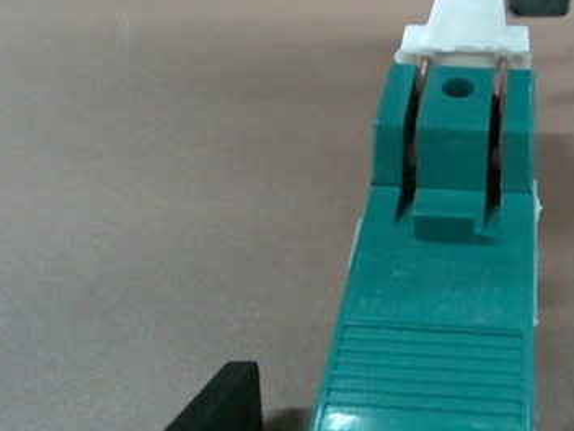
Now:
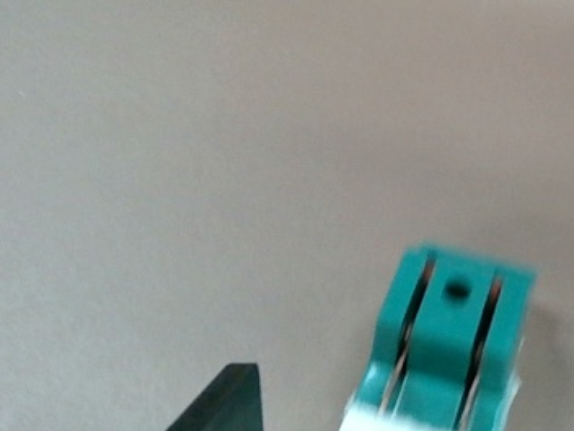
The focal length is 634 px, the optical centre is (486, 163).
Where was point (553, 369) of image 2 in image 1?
[570, 202]
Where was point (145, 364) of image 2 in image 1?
[99, 272]
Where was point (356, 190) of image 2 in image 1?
[315, 85]
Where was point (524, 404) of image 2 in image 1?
[550, 231]
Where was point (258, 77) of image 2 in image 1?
[186, 9]
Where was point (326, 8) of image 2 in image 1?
out of view
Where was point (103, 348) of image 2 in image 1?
[43, 265]
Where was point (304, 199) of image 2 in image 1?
[259, 100]
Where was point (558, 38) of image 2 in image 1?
out of view
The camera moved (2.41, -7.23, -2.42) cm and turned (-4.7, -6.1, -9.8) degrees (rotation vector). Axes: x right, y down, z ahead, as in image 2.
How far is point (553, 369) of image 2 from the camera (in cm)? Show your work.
Same point in image 1: (570, 202)
Lens distortion: small
Without the rotation = (570, 202) rotated by (4.7, 6.1, 9.8) degrees = (636, 170)
Parallax in y = 170 − 369 = -199 px
Pixels from centre = 170 − 163 = 7 px
Depth = (focal length × move down − pixels from centre × move ahead) ÷ parallax = (634 × (-7.23) − 7 × (-2.42)) ÷ (-199) = (-4583.82 − (-16.94)) ÷ (-199) = -4566.88 ÷ (-199) = 22.9 cm
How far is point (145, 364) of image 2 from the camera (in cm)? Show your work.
Same point in image 1: (99, 272)
Lens distortion: small
Without the rotation = (99, 272) rotated by (4.7, 6.1, 9.8) degrees = (181, 157)
Parallax in y = 157 − 364 = -207 px
Pixels from centre = 157 − 163 = -6 px
Depth = (focal length × move down − pixels from centre × move ahead) ÷ parallax = (634 × (-7.23) − (-6) × (-2.42)) ÷ (-207) = (-4583.82 − 14.52) ÷ (-207) = -4598.34 ÷ (-207) = 22.2 cm
